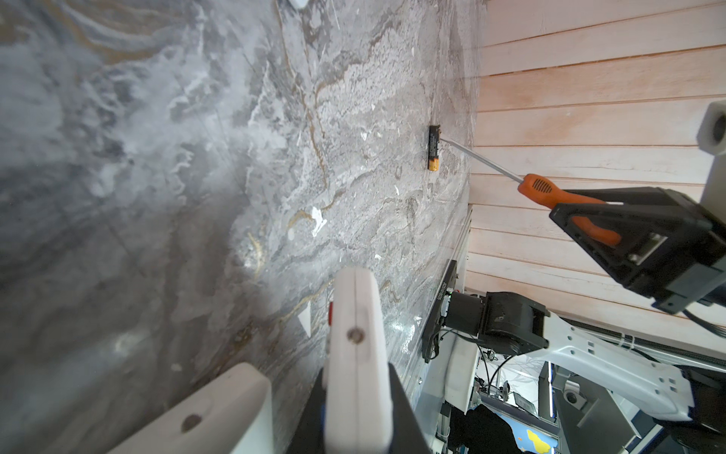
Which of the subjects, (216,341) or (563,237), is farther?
(563,237)

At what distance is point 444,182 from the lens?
0.357m

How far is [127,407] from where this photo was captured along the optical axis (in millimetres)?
70

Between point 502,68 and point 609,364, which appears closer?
point 609,364

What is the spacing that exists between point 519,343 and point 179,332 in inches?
17.50

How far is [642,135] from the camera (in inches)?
18.65

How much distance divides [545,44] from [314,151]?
0.598 meters

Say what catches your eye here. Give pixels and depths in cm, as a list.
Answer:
- orange screwdriver (545, 190): 24.0 cm
- battery (433, 148): 26.8 cm
- remote (356, 354): 6.7 cm

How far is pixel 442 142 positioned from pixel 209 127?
0.955 feet

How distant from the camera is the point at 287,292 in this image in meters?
0.118

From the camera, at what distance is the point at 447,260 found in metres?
0.483

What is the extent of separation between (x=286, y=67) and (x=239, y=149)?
0.037 metres

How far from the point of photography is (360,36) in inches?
5.31

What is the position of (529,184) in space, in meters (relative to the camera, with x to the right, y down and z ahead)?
(0.168, -0.044, 0.244)

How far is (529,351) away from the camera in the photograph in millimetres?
384

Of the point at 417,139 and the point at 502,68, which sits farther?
the point at 502,68

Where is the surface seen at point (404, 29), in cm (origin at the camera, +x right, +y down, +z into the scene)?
(3.4, -13.4, 17.8)

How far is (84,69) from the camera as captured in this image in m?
0.054
